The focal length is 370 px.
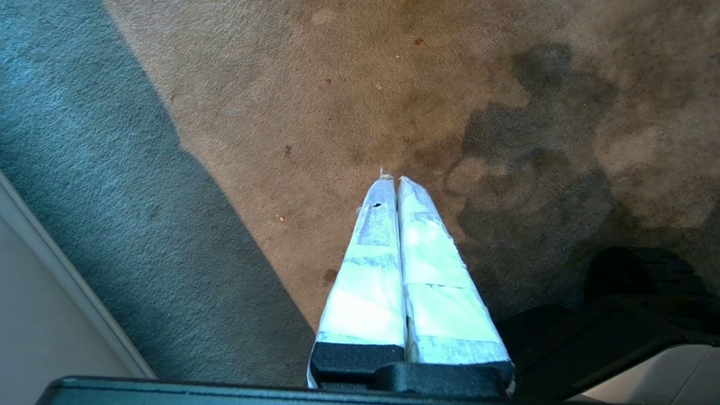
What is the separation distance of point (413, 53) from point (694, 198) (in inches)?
16.96

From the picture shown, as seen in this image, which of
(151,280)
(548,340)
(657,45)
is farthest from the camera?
(151,280)

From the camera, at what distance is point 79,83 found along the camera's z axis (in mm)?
495

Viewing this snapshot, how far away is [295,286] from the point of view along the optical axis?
55.0 cm

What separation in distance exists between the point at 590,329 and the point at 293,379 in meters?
0.443

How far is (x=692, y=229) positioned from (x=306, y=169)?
0.545 meters

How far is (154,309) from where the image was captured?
0.573 meters

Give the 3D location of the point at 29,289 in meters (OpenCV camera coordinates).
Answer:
(-0.330, 0.081, 0.363)

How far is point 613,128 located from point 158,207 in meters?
0.639

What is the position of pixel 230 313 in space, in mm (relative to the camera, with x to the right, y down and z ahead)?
(-200, 162, 566)

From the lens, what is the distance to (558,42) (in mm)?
455

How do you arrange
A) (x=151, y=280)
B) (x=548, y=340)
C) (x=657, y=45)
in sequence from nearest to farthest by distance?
(x=548, y=340) → (x=657, y=45) → (x=151, y=280)

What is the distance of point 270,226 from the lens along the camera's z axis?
0.529 meters

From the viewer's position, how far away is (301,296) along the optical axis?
0.553m

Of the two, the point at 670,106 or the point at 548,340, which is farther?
the point at 670,106

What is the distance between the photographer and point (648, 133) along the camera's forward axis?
0.476m

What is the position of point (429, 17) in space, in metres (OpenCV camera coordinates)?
(0.087, -0.240, 0.455)

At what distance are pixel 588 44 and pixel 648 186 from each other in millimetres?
209

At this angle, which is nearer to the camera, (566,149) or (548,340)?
(548,340)

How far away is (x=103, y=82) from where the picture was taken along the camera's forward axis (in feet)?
1.617

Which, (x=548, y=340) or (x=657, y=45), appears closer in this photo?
(x=548, y=340)

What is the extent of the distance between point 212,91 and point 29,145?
11.17 inches

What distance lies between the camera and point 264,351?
0.580 meters
